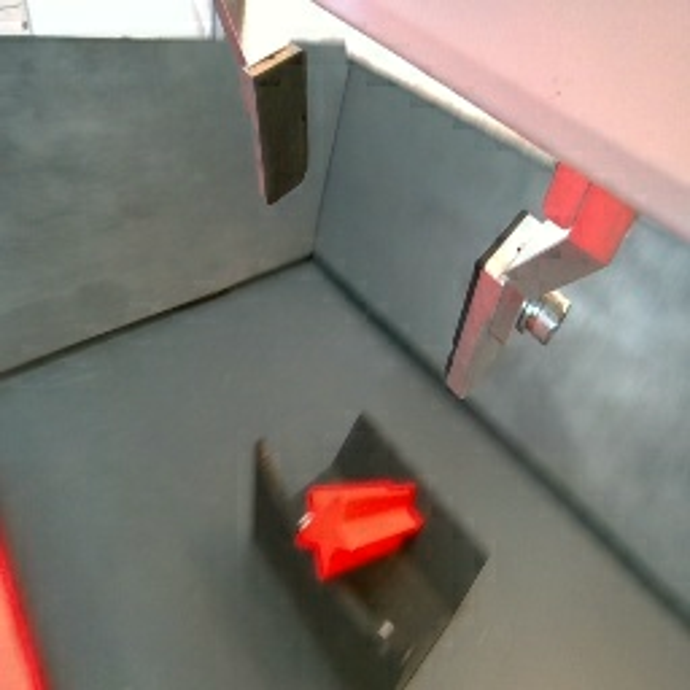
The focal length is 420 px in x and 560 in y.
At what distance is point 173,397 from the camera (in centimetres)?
36.3

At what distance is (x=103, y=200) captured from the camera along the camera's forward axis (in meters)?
0.392

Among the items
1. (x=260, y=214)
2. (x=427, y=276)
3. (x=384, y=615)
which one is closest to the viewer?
(x=384, y=615)

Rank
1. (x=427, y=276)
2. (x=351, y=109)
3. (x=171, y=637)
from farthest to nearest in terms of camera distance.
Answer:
1. (x=351, y=109)
2. (x=427, y=276)
3. (x=171, y=637)

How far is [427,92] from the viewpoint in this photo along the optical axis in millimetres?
523

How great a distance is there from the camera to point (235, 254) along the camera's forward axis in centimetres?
46.7

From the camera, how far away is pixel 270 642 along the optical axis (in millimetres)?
257

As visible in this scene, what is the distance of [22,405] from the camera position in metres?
0.332

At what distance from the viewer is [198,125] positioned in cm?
45.0

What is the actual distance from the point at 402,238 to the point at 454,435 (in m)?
0.182

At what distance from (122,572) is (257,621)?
0.294ft

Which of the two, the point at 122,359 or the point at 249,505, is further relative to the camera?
the point at 122,359

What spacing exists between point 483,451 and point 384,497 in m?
0.160

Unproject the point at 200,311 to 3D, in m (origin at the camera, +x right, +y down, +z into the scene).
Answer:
(-0.142, -0.029, 0.439)

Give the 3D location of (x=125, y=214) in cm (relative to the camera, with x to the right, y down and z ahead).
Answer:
(-20.3, -9.6, 40.3)

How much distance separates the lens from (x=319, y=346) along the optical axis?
1.438 feet

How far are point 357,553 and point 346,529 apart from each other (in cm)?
1.3

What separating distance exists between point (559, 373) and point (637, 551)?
0.120m

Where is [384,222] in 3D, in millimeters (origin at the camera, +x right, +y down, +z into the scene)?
(55, -111, 496)

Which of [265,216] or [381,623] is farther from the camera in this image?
[265,216]

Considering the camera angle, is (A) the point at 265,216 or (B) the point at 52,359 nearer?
(B) the point at 52,359

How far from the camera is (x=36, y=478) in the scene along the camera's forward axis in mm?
297

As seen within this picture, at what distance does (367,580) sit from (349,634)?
0.199ft
